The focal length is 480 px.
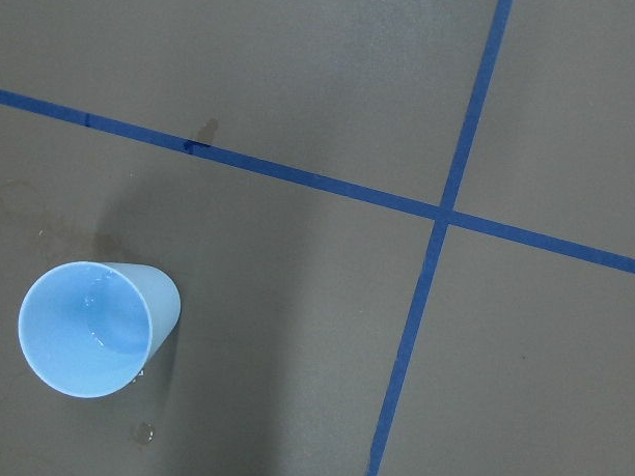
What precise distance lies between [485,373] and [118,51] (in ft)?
1.15

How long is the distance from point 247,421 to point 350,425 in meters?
0.07

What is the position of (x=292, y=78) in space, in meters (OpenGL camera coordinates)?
(-0.018, 0.113, -0.337)

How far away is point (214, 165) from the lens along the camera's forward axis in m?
0.34

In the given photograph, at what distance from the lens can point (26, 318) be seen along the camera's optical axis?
27.1 centimetres

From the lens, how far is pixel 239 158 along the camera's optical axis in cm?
34.2

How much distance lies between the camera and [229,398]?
0.35 m

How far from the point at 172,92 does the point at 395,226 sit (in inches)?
7.29

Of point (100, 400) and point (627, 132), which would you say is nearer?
point (627, 132)

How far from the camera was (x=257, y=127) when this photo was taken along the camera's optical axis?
0.34 meters

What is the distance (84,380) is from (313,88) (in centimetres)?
23.8

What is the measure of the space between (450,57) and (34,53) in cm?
29.7

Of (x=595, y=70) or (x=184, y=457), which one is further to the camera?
(x=184, y=457)

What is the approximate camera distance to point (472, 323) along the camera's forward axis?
34.1 cm

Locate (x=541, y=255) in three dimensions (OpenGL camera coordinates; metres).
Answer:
(0.158, -0.012, -0.336)

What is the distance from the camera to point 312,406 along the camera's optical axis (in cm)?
34.9

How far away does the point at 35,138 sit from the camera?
34.7 cm

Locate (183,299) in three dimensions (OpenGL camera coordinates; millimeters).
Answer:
(-98, -44, -349)

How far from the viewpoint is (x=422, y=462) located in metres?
0.35

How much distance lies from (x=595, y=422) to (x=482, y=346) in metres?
0.10
